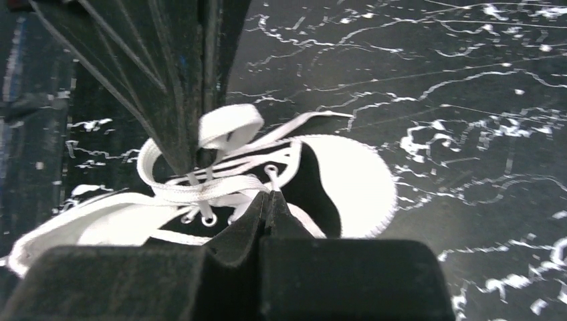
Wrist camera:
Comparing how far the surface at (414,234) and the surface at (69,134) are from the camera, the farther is the surface at (69,134).
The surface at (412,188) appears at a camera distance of 0.231 metres.
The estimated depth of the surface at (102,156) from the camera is 0.271 metres.
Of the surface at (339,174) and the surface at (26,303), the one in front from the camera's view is the surface at (26,303).
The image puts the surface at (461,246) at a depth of 0.217 metres.
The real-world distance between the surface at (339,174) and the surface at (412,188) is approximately 0.071 metres.
